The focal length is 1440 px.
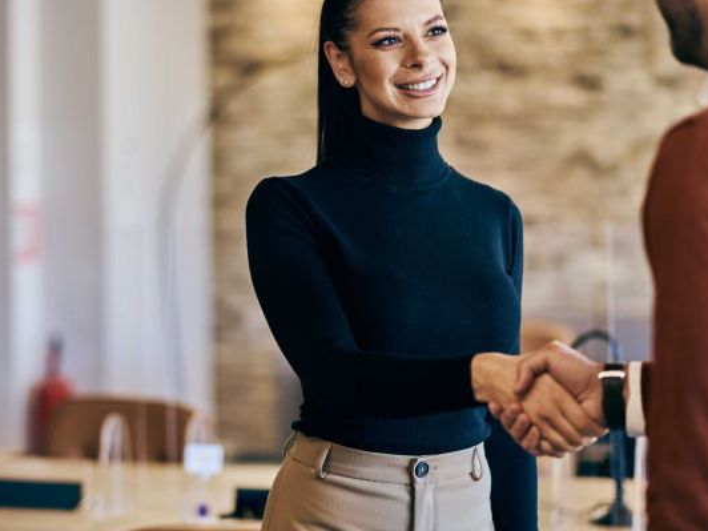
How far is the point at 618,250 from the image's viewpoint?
6908 millimetres

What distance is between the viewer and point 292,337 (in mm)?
1766

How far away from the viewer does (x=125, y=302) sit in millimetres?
7042

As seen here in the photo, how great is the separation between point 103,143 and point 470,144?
1.83 metres

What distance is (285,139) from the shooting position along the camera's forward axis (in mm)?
7575

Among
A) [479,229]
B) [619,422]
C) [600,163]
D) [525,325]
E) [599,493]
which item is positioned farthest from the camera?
[600,163]

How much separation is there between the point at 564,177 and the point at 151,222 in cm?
209

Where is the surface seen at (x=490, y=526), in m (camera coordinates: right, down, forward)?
(0.18, 0.34, 1.87)

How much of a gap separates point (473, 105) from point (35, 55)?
2168mm

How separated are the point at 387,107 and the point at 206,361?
588cm

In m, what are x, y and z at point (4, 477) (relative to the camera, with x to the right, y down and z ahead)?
(-0.89, 0.54, 3.70)

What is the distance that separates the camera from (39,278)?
276 inches

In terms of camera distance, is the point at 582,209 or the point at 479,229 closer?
the point at 479,229

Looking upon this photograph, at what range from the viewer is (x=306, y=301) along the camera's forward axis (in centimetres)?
176

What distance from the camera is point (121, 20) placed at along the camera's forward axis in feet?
22.8

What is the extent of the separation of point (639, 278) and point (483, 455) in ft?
17.1

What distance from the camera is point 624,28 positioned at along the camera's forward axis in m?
7.07

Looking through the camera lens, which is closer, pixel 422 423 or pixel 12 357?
pixel 422 423

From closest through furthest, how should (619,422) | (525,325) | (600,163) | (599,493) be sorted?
(619,422) < (599,493) < (525,325) < (600,163)

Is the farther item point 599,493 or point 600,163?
point 600,163

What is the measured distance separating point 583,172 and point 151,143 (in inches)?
85.4

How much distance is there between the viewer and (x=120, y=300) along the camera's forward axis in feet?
23.0

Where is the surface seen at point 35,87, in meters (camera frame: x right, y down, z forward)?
(-1.53, -0.86, 6.93)
